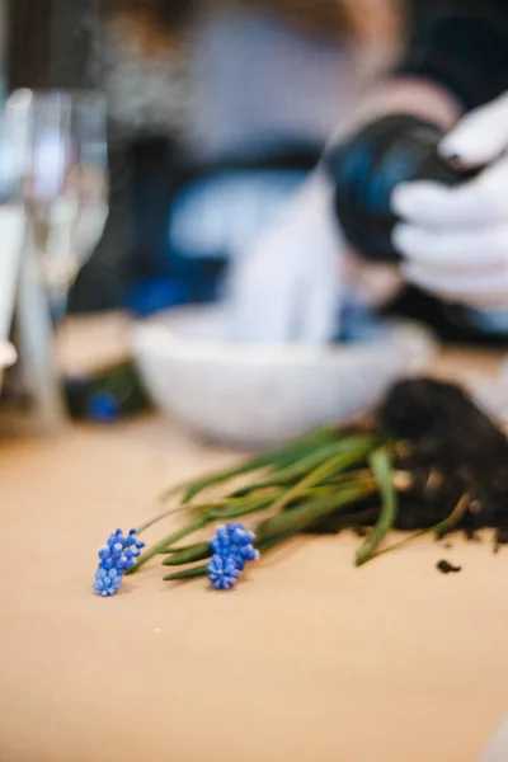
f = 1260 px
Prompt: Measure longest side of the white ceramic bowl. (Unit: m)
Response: 0.157

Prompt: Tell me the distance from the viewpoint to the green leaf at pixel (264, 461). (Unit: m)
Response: 0.663

